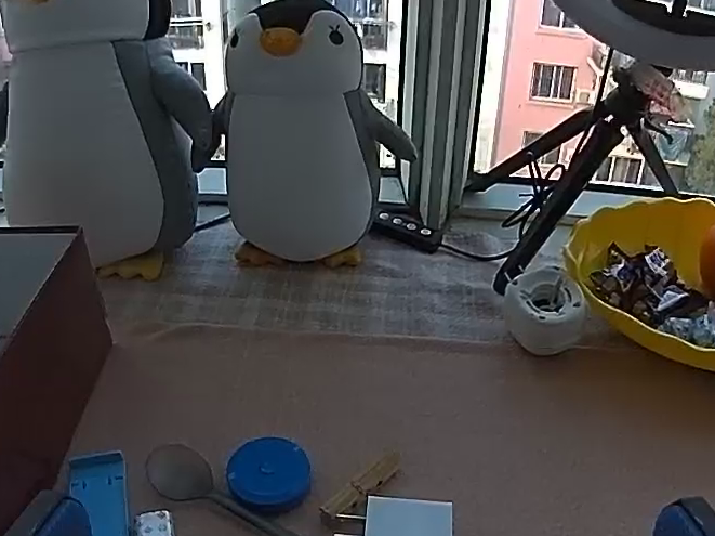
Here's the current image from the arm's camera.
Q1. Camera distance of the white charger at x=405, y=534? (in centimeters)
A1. Around 33.6 centimeters.

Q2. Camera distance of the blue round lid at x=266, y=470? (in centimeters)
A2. Around 37.8 centimeters.

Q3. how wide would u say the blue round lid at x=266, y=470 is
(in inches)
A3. Just about 1.9 inches.

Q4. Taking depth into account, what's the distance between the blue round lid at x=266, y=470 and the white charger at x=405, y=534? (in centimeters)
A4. Estimated: 9.3 centimeters.

